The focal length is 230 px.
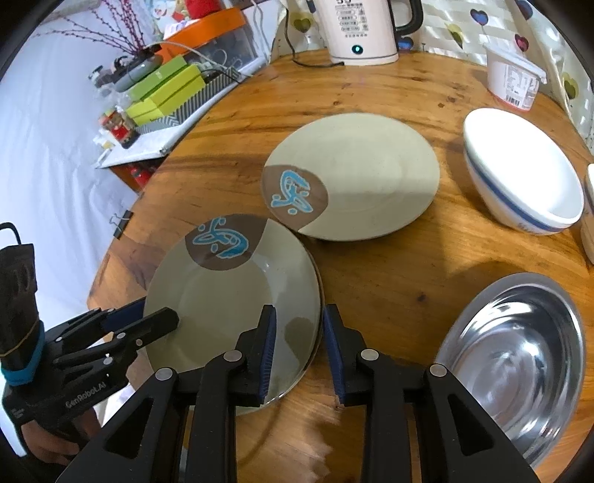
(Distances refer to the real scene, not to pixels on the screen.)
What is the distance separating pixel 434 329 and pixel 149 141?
652mm

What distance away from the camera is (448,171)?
0.162 m

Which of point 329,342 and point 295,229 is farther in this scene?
point 295,229

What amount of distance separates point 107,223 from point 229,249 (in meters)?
1.102

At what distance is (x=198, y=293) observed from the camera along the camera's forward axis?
16.9 cm

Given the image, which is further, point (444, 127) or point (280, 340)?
point (444, 127)

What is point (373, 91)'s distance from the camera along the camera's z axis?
250mm

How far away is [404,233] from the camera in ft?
0.498

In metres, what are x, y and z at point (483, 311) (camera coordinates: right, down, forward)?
(0.093, 0.030, 0.082)

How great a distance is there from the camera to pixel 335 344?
0.088 meters

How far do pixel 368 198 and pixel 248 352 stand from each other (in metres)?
0.135

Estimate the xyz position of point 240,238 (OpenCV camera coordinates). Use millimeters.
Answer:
(-43, -11, 171)

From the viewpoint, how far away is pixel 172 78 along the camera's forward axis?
36.1 cm

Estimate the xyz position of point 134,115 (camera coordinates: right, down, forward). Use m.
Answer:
(-0.478, -0.404, 0.454)

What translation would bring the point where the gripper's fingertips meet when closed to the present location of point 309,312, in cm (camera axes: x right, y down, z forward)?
(0.6, -0.2, 0.1)

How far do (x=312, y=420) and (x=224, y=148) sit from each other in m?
0.313

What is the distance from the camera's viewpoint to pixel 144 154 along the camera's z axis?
0.415m

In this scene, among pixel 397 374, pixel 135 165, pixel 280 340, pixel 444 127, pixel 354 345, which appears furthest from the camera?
pixel 135 165

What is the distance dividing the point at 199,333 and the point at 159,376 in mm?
98

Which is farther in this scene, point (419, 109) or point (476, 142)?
point (419, 109)

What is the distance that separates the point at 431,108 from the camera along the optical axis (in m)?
0.205

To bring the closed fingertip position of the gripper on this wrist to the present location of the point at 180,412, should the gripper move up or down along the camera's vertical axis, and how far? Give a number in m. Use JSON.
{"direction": "down", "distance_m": 0.019}

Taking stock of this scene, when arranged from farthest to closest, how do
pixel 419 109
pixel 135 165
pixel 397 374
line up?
pixel 135 165 > pixel 419 109 > pixel 397 374

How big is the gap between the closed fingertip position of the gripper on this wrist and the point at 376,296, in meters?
0.052

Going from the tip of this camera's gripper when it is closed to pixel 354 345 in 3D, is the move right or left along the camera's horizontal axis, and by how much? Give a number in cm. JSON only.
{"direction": "right", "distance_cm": 2.3}

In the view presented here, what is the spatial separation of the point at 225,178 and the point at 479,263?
25.8cm

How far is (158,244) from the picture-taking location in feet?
0.759
